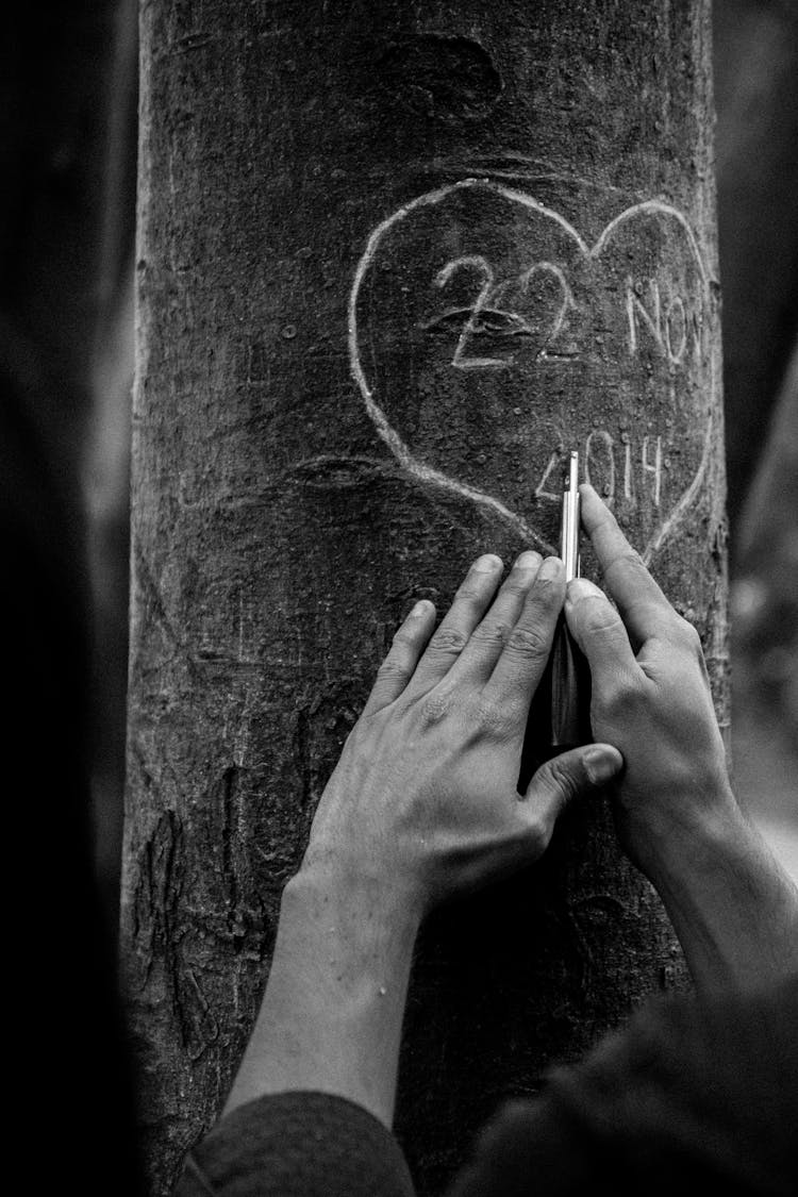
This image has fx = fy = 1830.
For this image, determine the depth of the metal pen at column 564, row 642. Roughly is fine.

That's 86 cm.

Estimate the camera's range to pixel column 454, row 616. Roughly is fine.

I'd estimate 86 cm.

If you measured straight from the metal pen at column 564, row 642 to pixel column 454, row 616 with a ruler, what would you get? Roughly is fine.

I'd say 5 cm.

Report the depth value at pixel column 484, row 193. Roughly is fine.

Around 87 cm.

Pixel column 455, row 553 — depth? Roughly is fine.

Roughly 87 cm from the viewpoint.

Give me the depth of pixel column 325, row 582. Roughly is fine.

Approximately 88 cm.

